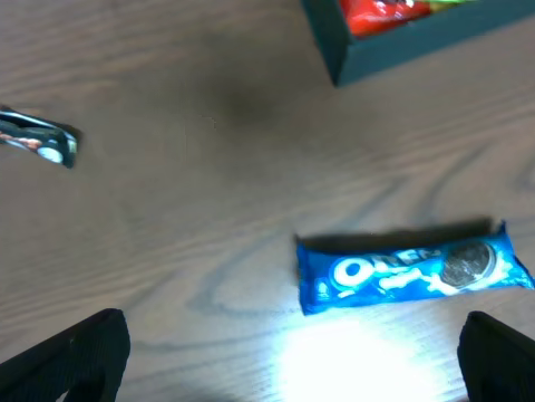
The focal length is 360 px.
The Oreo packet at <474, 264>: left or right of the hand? right
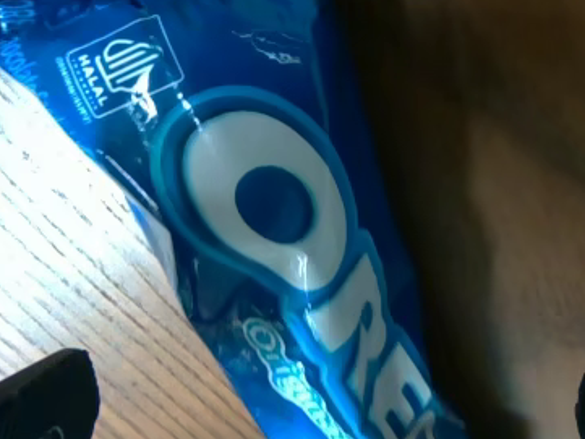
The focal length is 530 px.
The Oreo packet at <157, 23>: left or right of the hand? left
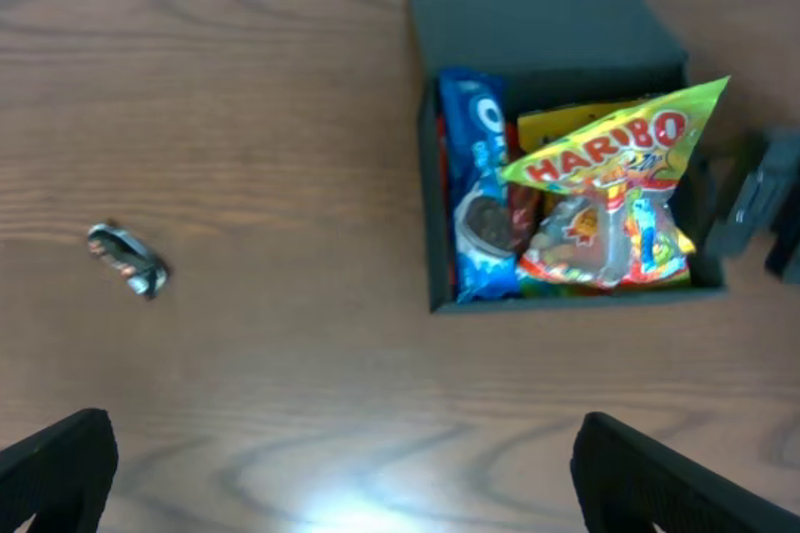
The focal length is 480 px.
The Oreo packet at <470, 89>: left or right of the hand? right
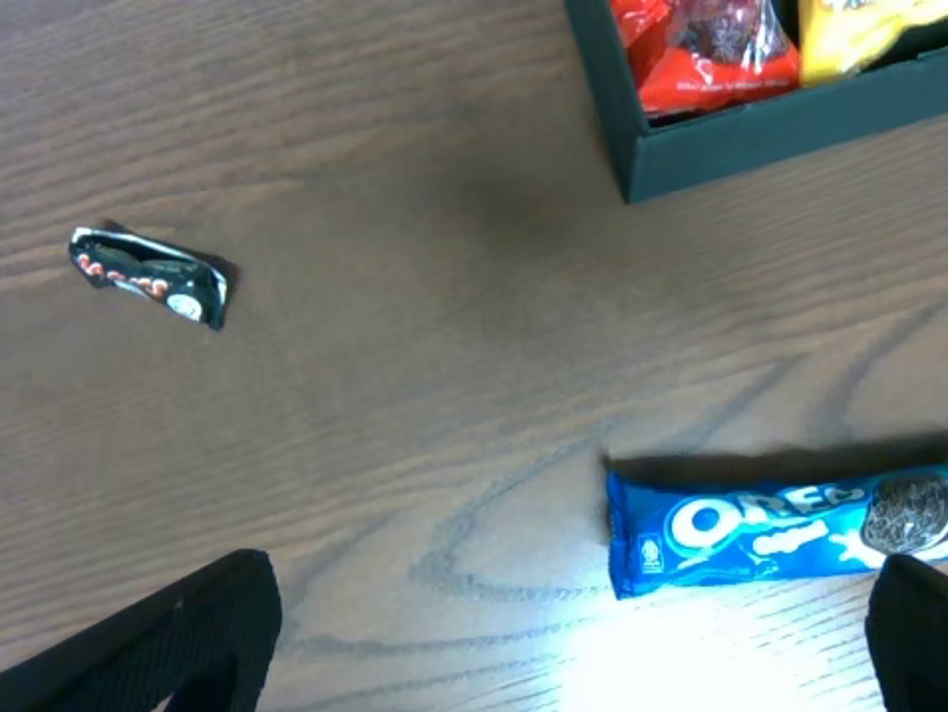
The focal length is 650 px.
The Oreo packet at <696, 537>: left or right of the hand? right
